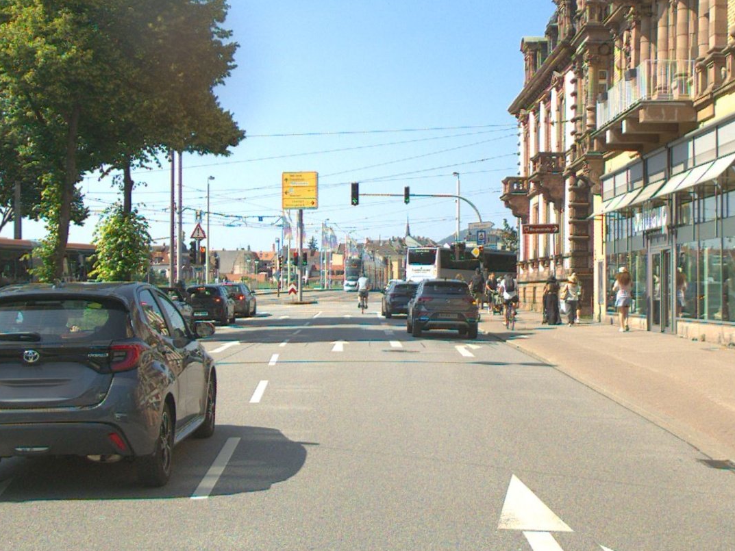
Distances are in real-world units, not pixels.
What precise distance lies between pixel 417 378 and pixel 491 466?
7661 millimetres

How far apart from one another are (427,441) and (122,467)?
3.79m

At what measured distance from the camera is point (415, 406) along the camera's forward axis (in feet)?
43.2

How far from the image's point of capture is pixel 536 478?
341 inches

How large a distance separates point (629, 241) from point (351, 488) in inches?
1037

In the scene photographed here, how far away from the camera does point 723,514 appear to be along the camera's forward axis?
296 inches

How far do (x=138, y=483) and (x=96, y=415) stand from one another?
0.55 m

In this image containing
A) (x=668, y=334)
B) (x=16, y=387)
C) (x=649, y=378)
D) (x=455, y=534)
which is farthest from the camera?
(x=668, y=334)

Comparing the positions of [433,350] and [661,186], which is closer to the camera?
[433,350]

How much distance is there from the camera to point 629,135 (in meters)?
30.5

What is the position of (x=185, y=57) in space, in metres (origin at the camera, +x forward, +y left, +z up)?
(30.52, 5.00, 5.71)

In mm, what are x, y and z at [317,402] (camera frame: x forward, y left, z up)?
(13590, 611, -1486)

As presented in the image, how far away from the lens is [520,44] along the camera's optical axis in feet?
185

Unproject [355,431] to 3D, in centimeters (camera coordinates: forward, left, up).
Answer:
(1100, 11, -148)

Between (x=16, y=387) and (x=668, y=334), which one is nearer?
(x=16, y=387)

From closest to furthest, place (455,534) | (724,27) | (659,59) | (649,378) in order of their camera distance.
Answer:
(455,534) < (649,378) < (724,27) < (659,59)

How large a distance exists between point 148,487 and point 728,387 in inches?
401

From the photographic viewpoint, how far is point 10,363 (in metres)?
7.34

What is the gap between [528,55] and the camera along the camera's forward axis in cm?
5549

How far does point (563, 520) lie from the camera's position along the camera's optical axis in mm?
7157

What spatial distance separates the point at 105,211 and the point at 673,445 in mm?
32291

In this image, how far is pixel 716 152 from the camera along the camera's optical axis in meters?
24.8

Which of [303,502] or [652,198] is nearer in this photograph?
[303,502]
